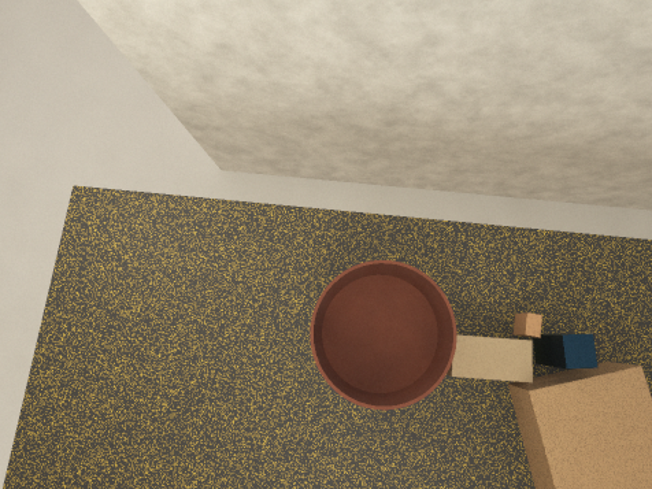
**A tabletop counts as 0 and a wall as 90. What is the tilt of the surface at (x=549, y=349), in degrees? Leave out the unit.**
90

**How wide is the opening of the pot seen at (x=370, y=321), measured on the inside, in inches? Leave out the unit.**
7.8

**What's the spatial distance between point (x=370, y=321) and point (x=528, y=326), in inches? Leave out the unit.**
9.7

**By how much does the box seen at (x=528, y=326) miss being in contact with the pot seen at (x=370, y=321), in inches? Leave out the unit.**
4.7

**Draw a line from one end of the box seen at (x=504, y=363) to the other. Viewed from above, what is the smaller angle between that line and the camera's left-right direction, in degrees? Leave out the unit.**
5

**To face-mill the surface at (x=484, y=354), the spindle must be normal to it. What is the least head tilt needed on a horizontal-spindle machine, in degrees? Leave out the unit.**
90

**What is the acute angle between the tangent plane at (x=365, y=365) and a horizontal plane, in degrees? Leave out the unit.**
0

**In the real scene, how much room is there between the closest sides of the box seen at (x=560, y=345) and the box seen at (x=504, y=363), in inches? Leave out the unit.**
1.0

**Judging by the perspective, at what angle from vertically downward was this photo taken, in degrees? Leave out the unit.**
12

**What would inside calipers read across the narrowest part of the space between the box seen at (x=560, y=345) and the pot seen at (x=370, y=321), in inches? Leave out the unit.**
5.9

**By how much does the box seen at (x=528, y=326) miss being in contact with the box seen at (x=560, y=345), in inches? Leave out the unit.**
0.3

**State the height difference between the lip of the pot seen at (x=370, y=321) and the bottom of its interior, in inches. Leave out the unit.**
4.2

